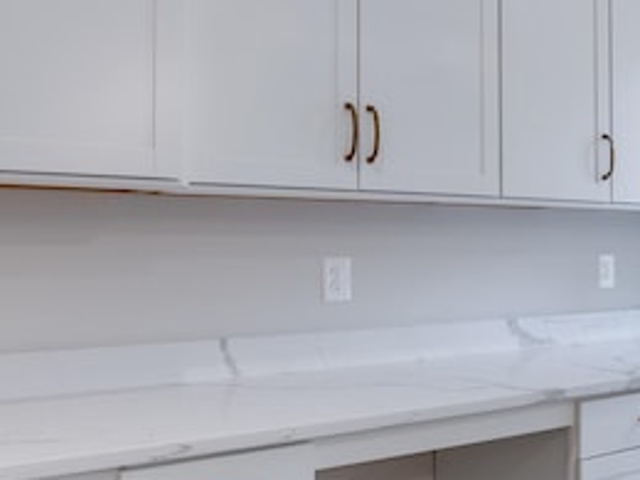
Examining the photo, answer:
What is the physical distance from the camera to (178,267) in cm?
204

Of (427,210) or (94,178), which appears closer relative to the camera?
(94,178)

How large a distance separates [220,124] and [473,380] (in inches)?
33.4

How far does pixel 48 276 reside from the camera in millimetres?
1900

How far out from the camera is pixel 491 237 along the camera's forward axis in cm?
251

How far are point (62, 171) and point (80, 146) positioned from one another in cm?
6

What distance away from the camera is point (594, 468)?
75.5 inches

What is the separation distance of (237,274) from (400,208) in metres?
0.52

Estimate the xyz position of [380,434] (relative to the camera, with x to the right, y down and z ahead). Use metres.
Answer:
(0.13, 0.39, 1.66)

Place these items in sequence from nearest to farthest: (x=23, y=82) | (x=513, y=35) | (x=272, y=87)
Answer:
(x=23, y=82), (x=272, y=87), (x=513, y=35)

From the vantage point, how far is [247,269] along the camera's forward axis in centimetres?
213

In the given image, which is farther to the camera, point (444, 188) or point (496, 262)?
point (496, 262)

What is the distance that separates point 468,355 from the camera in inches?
94.7

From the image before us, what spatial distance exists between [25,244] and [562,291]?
5.44 feet

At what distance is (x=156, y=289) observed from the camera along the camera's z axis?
2.01 m

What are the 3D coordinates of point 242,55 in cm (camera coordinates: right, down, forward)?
(-16, -40, 181)

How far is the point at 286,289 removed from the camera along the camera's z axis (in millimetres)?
2180

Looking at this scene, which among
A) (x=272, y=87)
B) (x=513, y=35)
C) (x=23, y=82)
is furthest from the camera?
(x=513, y=35)

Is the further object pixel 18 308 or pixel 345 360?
pixel 345 360

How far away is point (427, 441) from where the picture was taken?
1719 millimetres

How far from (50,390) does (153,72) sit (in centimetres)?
73

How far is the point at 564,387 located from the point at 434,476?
71cm

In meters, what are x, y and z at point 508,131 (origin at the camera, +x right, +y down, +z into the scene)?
(0.51, -0.29, 2.18)
